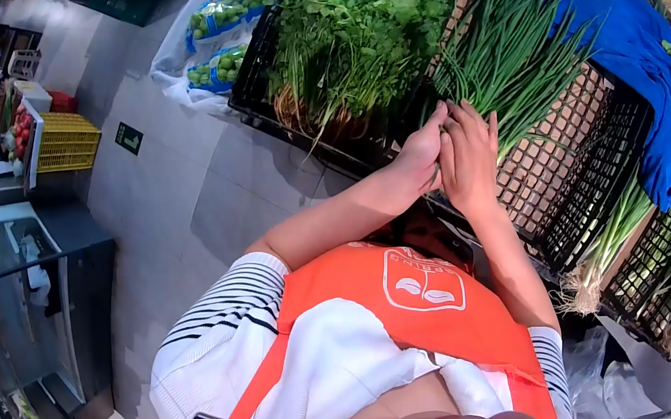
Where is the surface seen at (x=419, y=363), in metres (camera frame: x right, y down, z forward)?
(0.054, 0.099, 0.167)

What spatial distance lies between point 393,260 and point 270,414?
192mm

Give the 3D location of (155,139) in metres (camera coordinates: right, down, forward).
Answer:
(-1.143, -0.453, 1.590)

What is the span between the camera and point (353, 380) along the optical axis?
0.538 ft

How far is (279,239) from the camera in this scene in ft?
1.183

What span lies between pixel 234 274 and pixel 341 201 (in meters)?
0.144

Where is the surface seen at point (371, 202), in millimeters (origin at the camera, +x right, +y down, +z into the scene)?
(41, -7, 329)

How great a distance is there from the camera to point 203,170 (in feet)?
5.067

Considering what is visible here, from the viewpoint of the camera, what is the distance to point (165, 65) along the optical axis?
0.751 m

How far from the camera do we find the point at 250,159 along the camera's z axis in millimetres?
1468

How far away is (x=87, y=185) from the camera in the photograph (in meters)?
1.693

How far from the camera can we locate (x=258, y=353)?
0.186m

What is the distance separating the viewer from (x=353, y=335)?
0.182 m

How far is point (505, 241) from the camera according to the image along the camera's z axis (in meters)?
0.329

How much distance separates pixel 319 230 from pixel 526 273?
27.6cm

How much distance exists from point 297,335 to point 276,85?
0.440 m

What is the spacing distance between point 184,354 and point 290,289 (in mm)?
110
